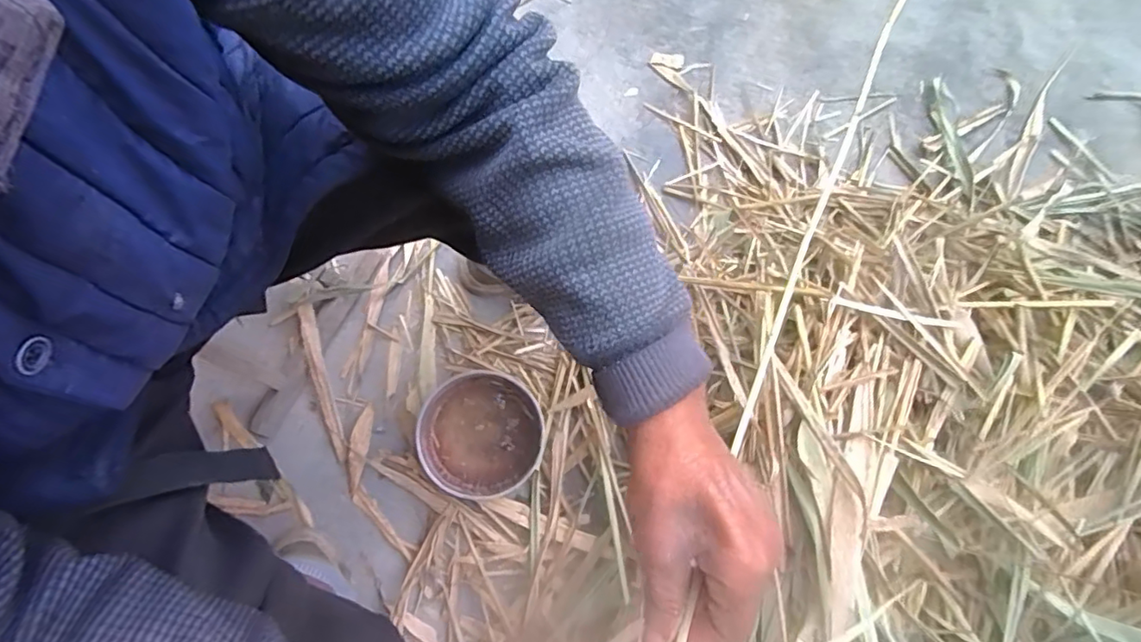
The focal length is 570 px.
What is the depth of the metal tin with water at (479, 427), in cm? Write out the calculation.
Endpoints: (479, 369), (479, 501)
Actual size ~ 17.9 cm
Apparent size = 501 - 369 = 132 px
Distance = focal length * actual size / apparent size = 570 * 17.9 / 132 = 77.3 cm
